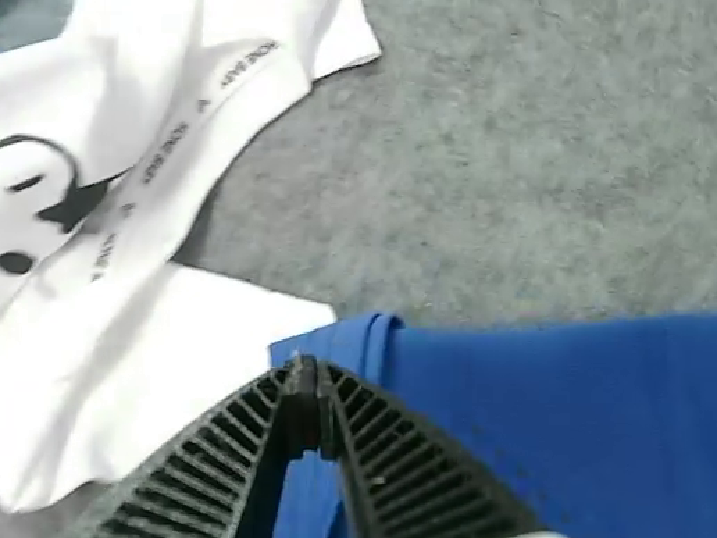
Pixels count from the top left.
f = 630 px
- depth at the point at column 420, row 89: 24.4 centimeters
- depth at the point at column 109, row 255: 20.5 centimeters
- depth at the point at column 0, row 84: 18.3 centimeters
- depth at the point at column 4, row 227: 18.5 centimeters
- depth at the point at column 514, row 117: 24.2 centimeters
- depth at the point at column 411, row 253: 22.2 centimeters
